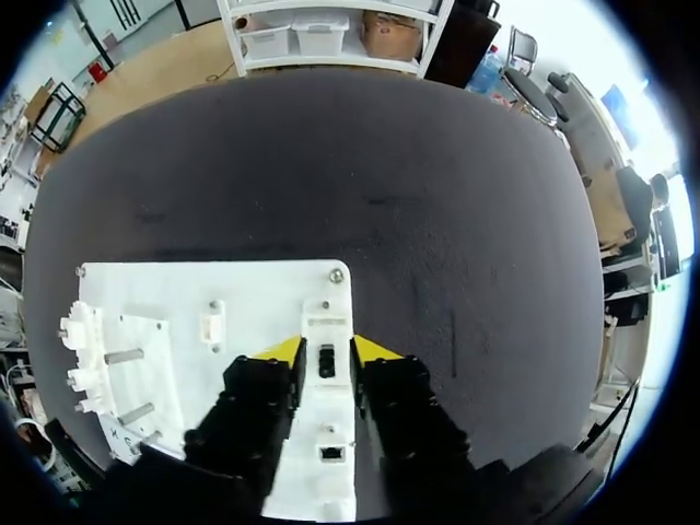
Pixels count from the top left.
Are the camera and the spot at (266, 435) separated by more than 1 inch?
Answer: Yep.
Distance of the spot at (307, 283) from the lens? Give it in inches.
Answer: From the lens, the spot at (307, 283) is about 6.0 inches away.
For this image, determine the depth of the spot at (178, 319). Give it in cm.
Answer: From where the picture was taken, the spot at (178, 319) is about 14.0 centimeters away.
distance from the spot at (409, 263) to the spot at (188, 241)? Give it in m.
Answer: The spot at (188, 241) lies at a distance from the spot at (409, 263) of about 0.175 meters.
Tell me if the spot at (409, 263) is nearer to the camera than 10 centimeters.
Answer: Nope.
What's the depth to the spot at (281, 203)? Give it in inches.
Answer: In this image, the depth of the spot at (281, 203) is roughly 6.7 inches.
